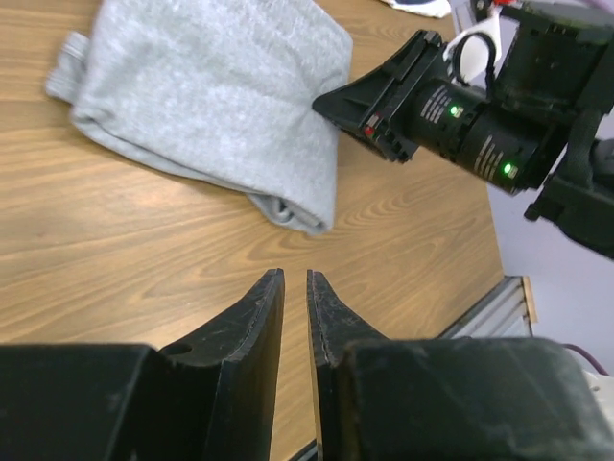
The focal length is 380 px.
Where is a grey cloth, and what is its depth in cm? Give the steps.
Pixel: (201, 88)
Opposite edges: (46, 89), (322, 118)
Span in the image = sqrt((322 - 46)^2 + (118 - 89)^2) = 278 px
True span: about 22.1 cm
Distance from the camera = focal length * true span / span in the image = 380 * 22.1 / 278 = 30.2 cm
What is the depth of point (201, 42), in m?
0.285
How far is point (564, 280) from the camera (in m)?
0.644
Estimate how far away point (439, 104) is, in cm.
28.7
